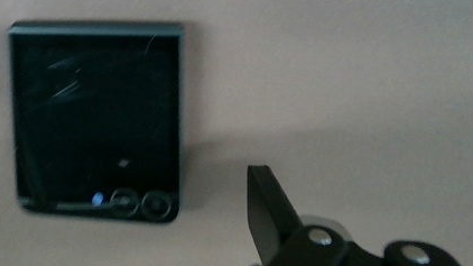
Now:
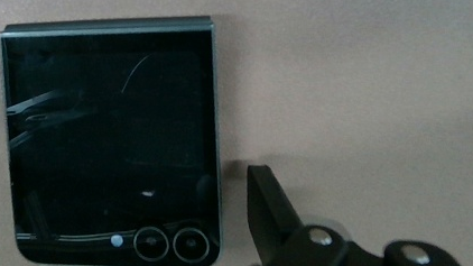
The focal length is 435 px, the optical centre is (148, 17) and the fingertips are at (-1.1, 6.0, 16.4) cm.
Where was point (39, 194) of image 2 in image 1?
[37, 161]
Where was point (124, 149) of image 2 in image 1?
[106, 127]
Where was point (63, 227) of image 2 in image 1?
[55, 187]
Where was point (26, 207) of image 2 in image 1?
[25, 173]
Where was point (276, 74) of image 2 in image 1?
[234, 71]
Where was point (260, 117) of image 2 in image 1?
[220, 104]
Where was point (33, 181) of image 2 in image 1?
[32, 150]
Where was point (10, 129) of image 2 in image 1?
[15, 107]
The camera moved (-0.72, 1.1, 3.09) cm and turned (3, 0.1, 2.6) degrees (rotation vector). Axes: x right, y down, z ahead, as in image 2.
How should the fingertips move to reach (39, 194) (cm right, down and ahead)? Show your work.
Match in image 1: (37, 161)
Lens distortion: small
Without the rotation = (37, 161) rotated by (-3, -0.1, -2.6) degrees = (41, 192)
Parallax in x = 41 − 39 = 2 px, too small to triangulate
Depth ≈ 14.5 cm
Right of the camera = (x − centre x) × depth ÷ focal length = (39 − 148) × 14.5 ÷ 435 = -3.6 cm
Down from the camera = (y − centre y) × depth ÷ focal length = (194 − 17) × 14.5 ÷ 435 = 5.9 cm
Offset = (right, down, depth) − fingertips = (-3.6, 5.9, 14.5) − (-1.1, 6.0, 16.4) = (-2.5, -0.1, -1.9) cm
Between the fingers? maybe
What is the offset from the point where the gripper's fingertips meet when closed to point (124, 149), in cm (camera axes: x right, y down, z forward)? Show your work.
Match in image 1: (106, 127)
Lens distortion: small
Without the rotation = (106, 127) rotated by (-3, -0.1, -2.6) degrees = (110, 153)
Parallax in x = 110 − 124 = -14 px
Pixels from centre = 110 − 148 = -38 px
Depth = (focal length × move right − pixels from centre × move ahead) ÷ parallax = (435 × (-0.72) − (-38) × 3.09) ÷ (-14) = (-313.2 − (-117.42)) ÷ (-14) = -195.78 ÷ (-14) = 14.0 cm
Right of the camera = (x − centre x) × depth ÷ focal length = (124 − 148) × 14.0 ÷ 435 = -0.8 cm
Down from the camera = (y − centre y) × depth ÷ focal length = (149 − 17) × 14.0 ÷ 435 = 4.2 cm
Offset = (right, down, depth) − fingertips = (-0.8, 4.2, 14.0) − (-1.1, 6.0, 16.4) = (0.3, -1.8, -2.4) cm
Between the fingers? no
